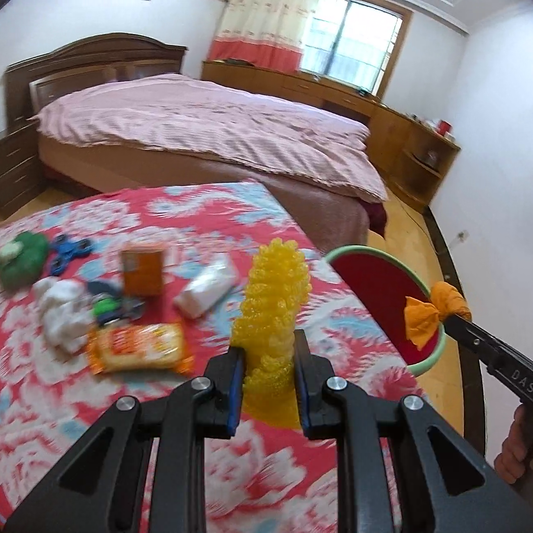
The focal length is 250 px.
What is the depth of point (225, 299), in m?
0.27
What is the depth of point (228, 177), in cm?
77.7
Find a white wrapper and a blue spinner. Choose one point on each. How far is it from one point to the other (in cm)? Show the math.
White wrapper: at (208, 289), depth ≈ 24.0 cm
Blue spinner: at (69, 250), depth ≈ 24.1 cm
Gap in the image plane ≈ 19.9 cm
Depth gap = 24.1 - 24.0 = 0.1 cm
Total distance = sqrt(gap in the image plane^2 + depth gap^2) = sqrt(19.9^2 + 0.1^2) = 19.9 cm
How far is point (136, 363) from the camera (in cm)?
17.6
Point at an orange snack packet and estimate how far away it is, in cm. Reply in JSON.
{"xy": [138, 347], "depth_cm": 18.3}
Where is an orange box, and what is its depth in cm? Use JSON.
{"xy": [142, 269], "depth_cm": 20.6}
